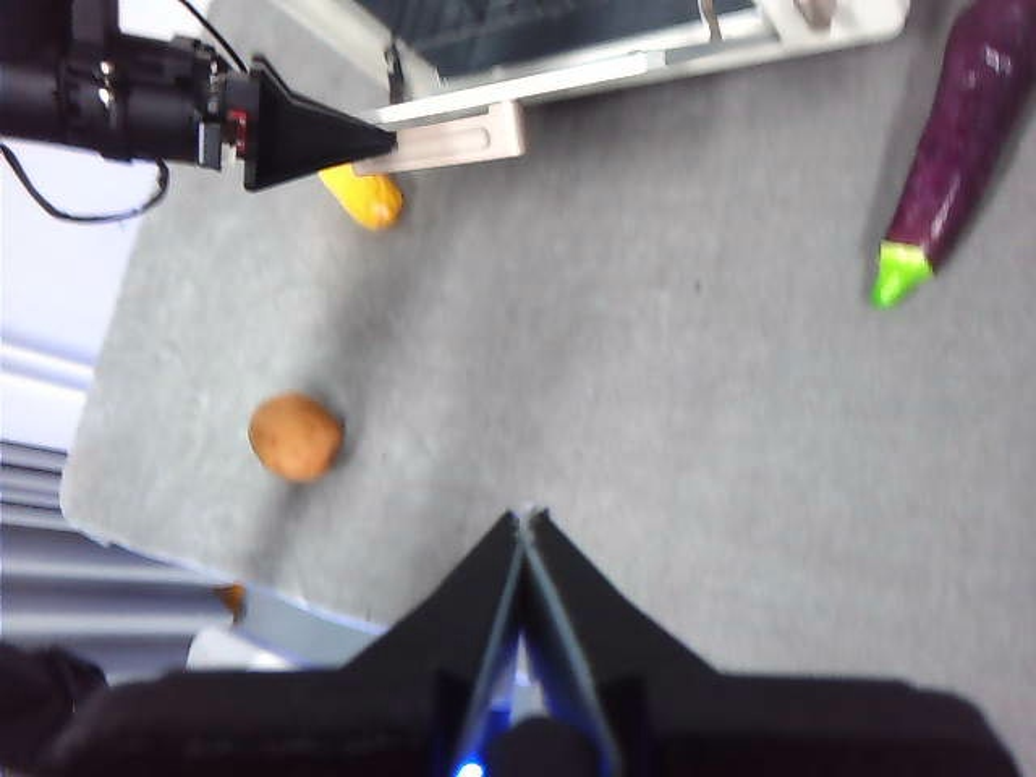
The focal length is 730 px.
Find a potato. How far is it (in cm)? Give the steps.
Position in the image: (297, 436)
Endpoints: (261, 401), (329, 469)
Size in pixels = sqrt((329 - 261)^2 + (469 - 401)^2) = 96 px
True size: about 7.8 cm
Depth = focal length * true size / size in pixels = 730 * 7.8 / 96 = 59.3 cm
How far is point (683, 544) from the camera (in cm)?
41.5
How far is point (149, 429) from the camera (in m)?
0.774
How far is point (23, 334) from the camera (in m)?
1.374
